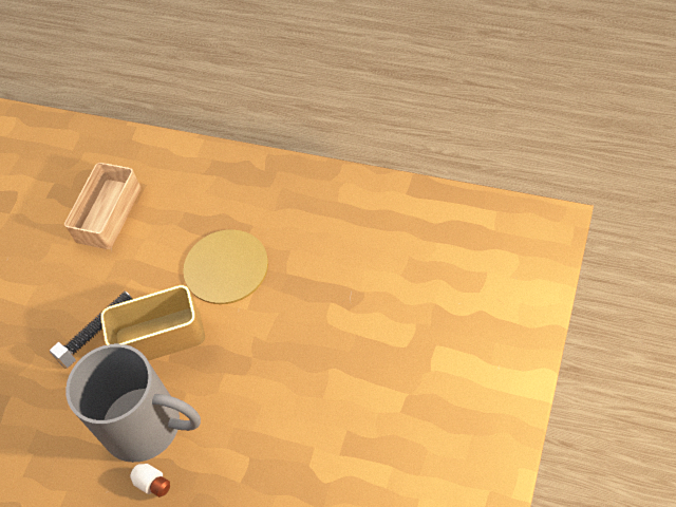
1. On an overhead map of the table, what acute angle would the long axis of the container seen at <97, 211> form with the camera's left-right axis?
roughly 73°
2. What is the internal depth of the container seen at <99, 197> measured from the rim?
roughly 3 cm
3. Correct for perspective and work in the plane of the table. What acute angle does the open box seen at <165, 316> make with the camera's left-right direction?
roughly 16°
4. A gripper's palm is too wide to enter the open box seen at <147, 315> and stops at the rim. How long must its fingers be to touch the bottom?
roughly 4 cm
